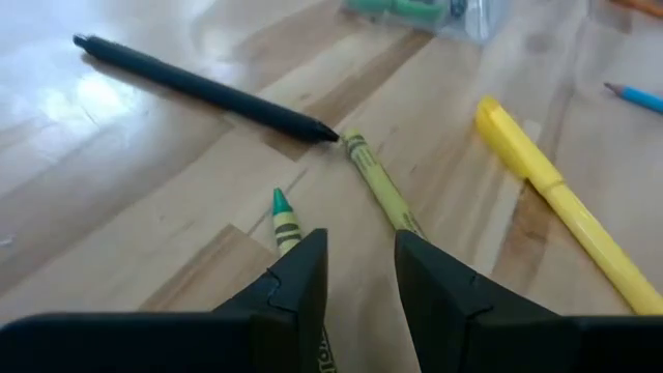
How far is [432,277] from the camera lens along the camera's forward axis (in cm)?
7.3

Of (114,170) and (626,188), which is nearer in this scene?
(114,170)

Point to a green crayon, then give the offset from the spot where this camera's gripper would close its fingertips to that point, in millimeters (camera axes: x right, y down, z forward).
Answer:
[282,211], offset (-29, -11, 14)

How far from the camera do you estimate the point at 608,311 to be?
4.76 inches

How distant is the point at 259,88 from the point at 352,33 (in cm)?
8.1

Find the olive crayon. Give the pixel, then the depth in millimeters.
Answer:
(378, 181), 135 millimeters

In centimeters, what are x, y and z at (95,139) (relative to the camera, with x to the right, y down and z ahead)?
(-9.6, -2.0, 13.4)

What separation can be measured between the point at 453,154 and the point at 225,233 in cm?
10.8

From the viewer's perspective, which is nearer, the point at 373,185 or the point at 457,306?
the point at 457,306

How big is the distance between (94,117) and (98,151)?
0.021 m

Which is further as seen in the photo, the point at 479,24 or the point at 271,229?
the point at 479,24

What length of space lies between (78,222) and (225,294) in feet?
0.188

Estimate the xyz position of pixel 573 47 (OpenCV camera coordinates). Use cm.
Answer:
(17.7, -10.5, 24.5)

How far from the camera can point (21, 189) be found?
11.7cm

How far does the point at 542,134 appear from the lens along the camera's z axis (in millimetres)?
178

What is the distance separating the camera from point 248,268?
11.2cm

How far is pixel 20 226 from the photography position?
10.9 cm

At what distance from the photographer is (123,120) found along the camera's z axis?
0.142 metres

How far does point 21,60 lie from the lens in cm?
15.4
